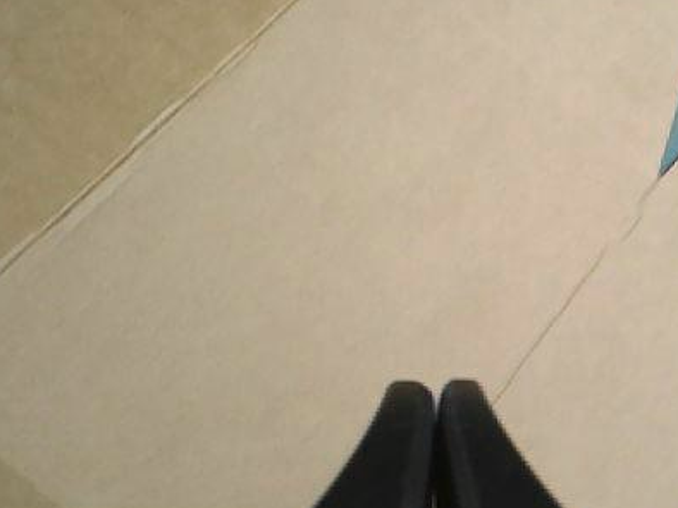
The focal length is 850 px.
Which one is closer up, point (665, 152) or point (67, 441)?
=> point (67, 441)
Could you check if point (162, 193) is closer to the camera than 20 cm? Reply YES or NO.
=> NO
How far are point (67, 441) and point (326, 297) from each other?
=> roughly 11.4 cm
What distance separates point (453, 298) from the camera?
=> roughly 37.6 cm
Camera distance of point (326, 297)?
=> roughly 37.0 cm
What depth does the camera see point (314, 293) at?
=> roughly 37.0 cm
Point (467, 92) is how far from the camera?
=> roughly 40.4 cm
